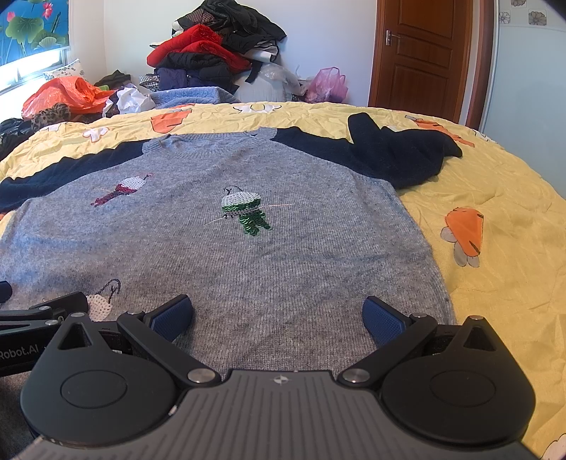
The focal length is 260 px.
Looking through the camera, the wooden door at (421, 53) is about 164 cm away.
Looking at the point at (96, 136) and the bedspread at (502, 248), what sits nearer the lens is the bedspread at (502, 248).
The estimated depth of the point at (368, 98) from the camera is 204 cm.
Along the camera's viewing axis, the pink bag at (327, 85) is 175 cm out.
Seen from the camera, the point at (329, 28) lies further off than the point at (246, 15) by about 26 cm.
The point at (459, 189) has a depth from the camera of 27 cm.
The point at (346, 61) is farther from the camera than the point at (253, 139) by 150 cm.
